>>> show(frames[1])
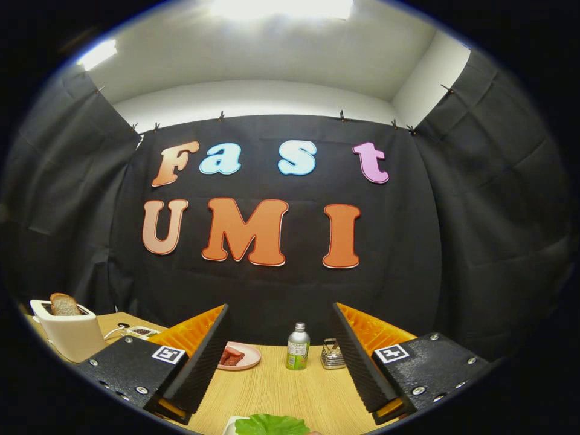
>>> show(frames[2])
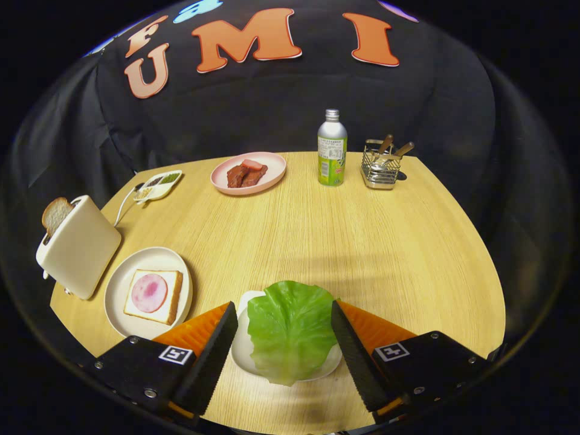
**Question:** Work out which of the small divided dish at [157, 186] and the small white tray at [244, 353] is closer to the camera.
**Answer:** The nearer one is the small white tray.

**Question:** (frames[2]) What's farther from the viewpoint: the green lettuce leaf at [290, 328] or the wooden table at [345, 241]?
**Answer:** It would be the wooden table.

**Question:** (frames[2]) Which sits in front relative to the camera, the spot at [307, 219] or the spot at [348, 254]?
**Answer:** The spot at [348, 254] is the nearer one.

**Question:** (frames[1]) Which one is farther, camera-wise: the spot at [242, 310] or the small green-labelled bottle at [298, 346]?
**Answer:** The spot at [242, 310], I'd say.

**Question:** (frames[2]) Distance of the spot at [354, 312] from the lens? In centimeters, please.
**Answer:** Its depth is about 12.0cm.

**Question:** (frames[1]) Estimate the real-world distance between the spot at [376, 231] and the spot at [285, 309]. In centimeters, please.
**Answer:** The distance is about 55.1cm.

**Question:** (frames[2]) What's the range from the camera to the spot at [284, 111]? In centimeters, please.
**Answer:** It's about 57.5cm away.

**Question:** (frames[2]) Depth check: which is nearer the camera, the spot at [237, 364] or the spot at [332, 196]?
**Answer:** The spot at [237, 364] is in front.

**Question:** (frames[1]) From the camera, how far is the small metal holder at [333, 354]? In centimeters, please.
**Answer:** 41.8cm.

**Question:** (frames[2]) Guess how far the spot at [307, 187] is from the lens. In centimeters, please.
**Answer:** Depth: 44.3cm.

